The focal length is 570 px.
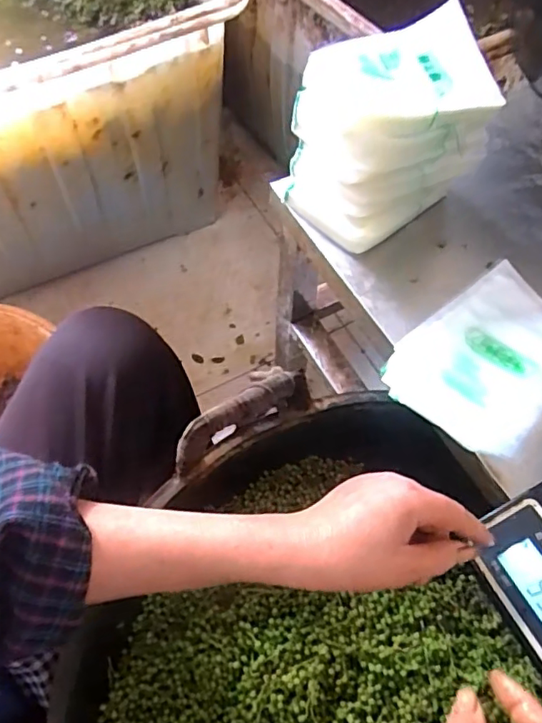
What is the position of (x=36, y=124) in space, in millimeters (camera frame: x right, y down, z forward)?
(-310, -312, 760)

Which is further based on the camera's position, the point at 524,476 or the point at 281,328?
the point at 281,328

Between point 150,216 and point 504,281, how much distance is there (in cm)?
69.5

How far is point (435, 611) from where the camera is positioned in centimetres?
50.6

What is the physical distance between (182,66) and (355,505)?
0.74 m

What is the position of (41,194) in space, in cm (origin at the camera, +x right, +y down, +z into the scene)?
(-34.8, -25.3, 87.0)

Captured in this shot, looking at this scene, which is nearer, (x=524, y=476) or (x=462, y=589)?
(x=524, y=476)

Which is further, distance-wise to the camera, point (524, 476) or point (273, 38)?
point (273, 38)

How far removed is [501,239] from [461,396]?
0.649 feet

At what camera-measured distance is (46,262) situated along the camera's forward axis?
102.4 cm

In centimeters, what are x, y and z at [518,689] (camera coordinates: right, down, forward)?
(14.1, 18.6, 31.9)

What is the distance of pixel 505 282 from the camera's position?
0.53 metres

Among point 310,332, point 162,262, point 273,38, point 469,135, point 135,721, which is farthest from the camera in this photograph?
point 162,262

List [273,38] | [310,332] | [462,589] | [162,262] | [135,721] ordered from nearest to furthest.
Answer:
[135,721], [462,589], [310,332], [273,38], [162,262]

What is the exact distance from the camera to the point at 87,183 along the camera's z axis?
2.947 ft

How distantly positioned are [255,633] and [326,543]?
0.579 ft

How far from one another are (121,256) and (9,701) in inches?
35.53

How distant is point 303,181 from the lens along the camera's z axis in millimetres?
563

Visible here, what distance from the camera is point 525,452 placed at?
1.455 feet

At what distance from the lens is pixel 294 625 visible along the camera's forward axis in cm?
46.6

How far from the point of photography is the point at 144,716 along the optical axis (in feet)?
1.39

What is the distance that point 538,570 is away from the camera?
392mm

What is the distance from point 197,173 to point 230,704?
850mm
